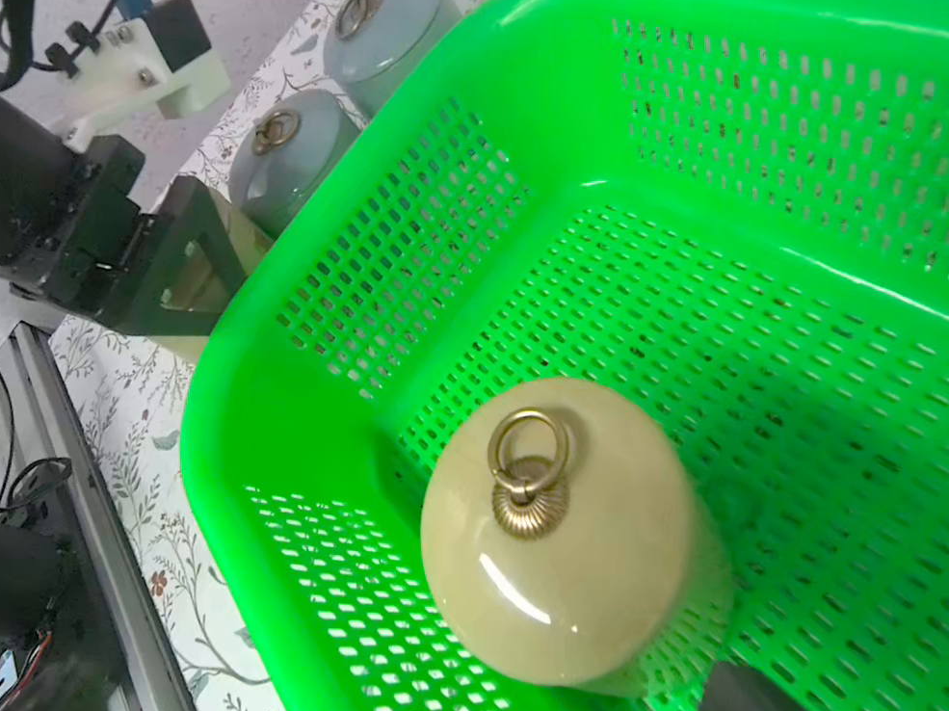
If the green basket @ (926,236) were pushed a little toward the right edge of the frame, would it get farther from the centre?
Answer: Yes.
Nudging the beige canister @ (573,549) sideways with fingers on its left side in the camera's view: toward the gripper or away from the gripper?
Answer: Away from the gripper.
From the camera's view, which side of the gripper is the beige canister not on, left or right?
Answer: Left.
